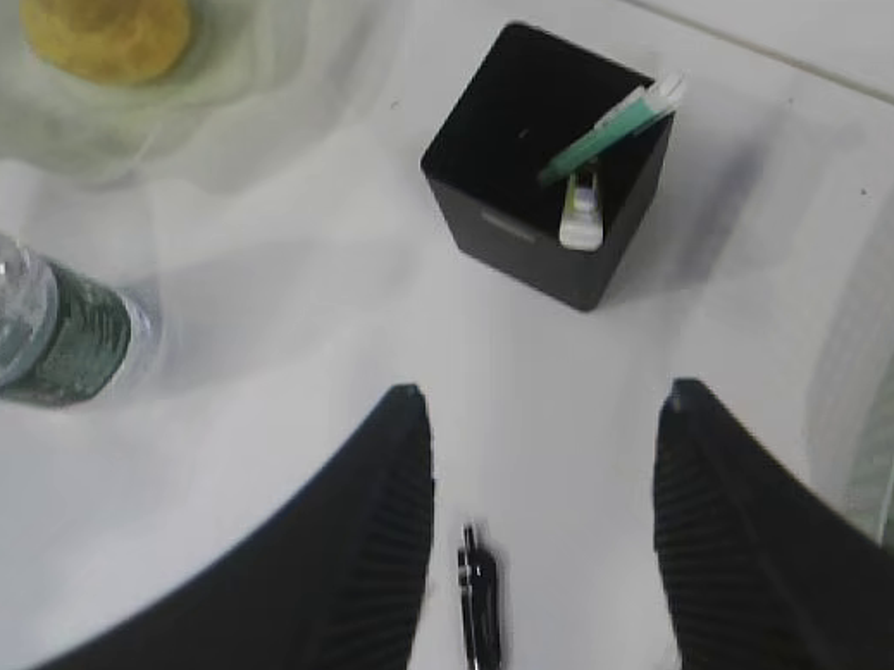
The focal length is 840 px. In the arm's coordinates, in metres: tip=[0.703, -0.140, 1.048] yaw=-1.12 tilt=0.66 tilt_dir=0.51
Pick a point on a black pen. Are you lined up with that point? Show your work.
Black pen: pixel (476, 558)
Going straight down, the gripper lands at: (555, 420)
Gap right in the image ~ -0.033 m
Gap up in the image ~ -0.055 m
Image right, in the arm's axes = (cos(yaw), sin(yaw)) = (cos(-1.12), sin(-1.12)) = (0.436, -0.900)
Image up, in the arm's axes = (-sin(yaw), cos(yaw)) = (0.900, 0.436)
Move = gap right * image right + gap up * image up = -0.033 * (0.436, -0.900) + (-0.055) * (0.900, 0.436) = (-0.064, 0.006) m
Target = tip + move = (0.703, -0.140) + (-0.064, 0.006) = (0.639, -0.134) m
Distance to move = sqrt((-0.064)**2 + 0.006**2) = 0.064 m
Lined up (within 0.02 m)? 0.064 >= 0.02, so no
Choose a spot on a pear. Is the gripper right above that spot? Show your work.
Pear: pixel (104, 12)
Going straight down, the gripper lands at: (555, 420)
Gap right in the image ~ -0.201 m
Gap up in the image ~ 0.184 m
Image right, in the arm's axes = (cos(yaw), sin(yaw)) = (cos(-1.12), sin(-1.12)) = (0.436, -0.900)
Image up, in the arm's axes = (-sin(yaw), cos(yaw)) = (0.900, 0.436)
Move = gap right * image right + gap up * image up = -0.201 * (0.436, -0.900) + 0.184 * (0.900, 0.436) = (0.078, 0.261) m
Target = tip + move = (0.703, -0.140) + (0.078, 0.261) = (0.781, 0.121) m
Distance to move = sqrt(0.078**2 + 0.261**2) = 0.272 m
Lined up (within 0.02 m)? 0.272 >= 0.02, so no
